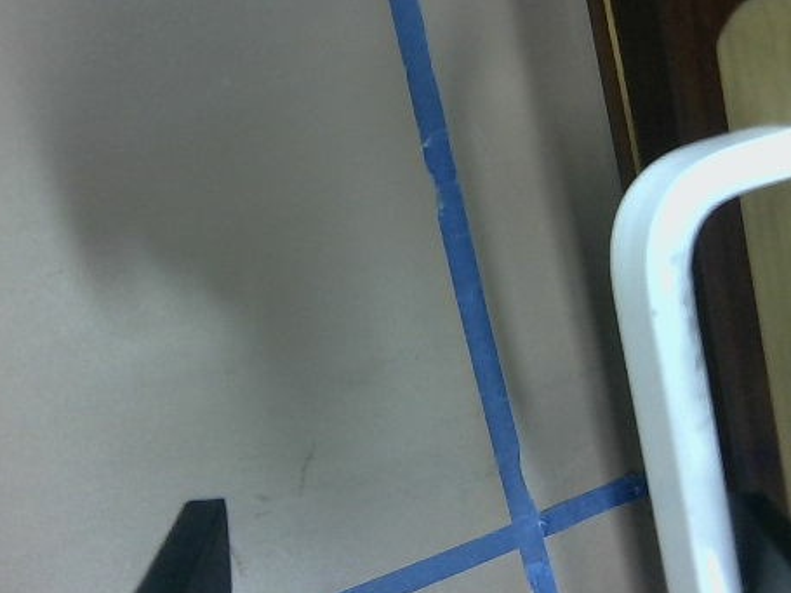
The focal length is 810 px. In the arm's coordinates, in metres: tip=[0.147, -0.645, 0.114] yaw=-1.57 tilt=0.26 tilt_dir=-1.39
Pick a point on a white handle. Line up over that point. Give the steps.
White handle: at (671, 376)
Spot straight below the gripper: (358, 374)
Offset right in the image ≈ 0.040 m
Offset up in the image ≈ 0.027 m
Image right, in the arm's axes = (cos(yaw), sin(yaw)) = (cos(-1.57), sin(-1.57)) = (0.001, -1.000)
Image up, in the arm's axes = (-sin(yaw), cos(yaw)) = (1.000, 0.001)
Move = offset right × image right + offset up × image up = 0.040 × (0.001, -1.000) + 0.027 × (1.000, 0.001) = (0.027, -0.040) m
New position = tip + move = (0.147, -0.645) + (0.027, -0.040) = (0.174, -0.685) m
Length of the move = √(0.027² + (-0.040)²) = 0.048 m
Already lined up (within 0.02 m)? 0.048 ≥ 0.02, so no
